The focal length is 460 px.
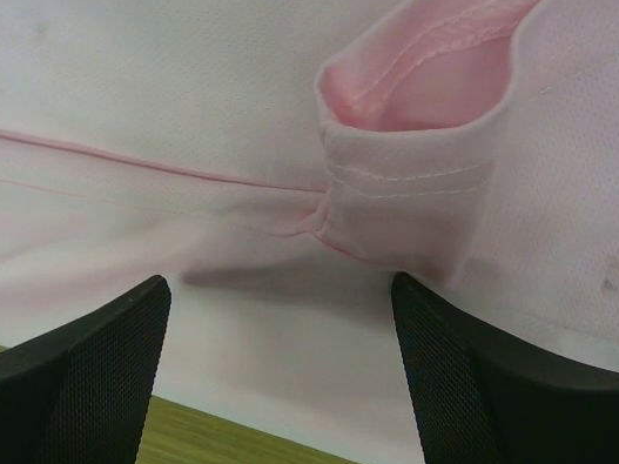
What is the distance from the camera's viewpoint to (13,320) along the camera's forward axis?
0.205m

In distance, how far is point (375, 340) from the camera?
0.159 m

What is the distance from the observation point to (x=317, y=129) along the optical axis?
13.3 centimetres

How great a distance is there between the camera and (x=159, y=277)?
14.4cm

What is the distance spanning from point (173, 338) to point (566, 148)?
152 mm

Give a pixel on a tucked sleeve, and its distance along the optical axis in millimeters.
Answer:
(422, 176), 124 millimeters

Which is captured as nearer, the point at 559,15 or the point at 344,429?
the point at 559,15

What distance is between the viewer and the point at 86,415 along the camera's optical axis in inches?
3.59

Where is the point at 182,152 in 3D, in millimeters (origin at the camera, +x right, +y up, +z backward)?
(-42, 26, -149)

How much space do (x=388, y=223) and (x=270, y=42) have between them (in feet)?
0.202

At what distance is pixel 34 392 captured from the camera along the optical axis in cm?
7.4

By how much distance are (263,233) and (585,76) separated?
99mm

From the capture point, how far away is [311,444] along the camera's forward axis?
0.194m

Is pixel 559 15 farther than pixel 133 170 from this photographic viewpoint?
No

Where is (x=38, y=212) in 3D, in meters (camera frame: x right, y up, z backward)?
(-0.105, 0.008, -0.175)

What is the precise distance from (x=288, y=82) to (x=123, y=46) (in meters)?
0.056

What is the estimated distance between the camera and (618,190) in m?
0.118

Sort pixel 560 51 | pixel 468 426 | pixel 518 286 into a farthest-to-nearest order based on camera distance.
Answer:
pixel 518 286 > pixel 560 51 > pixel 468 426
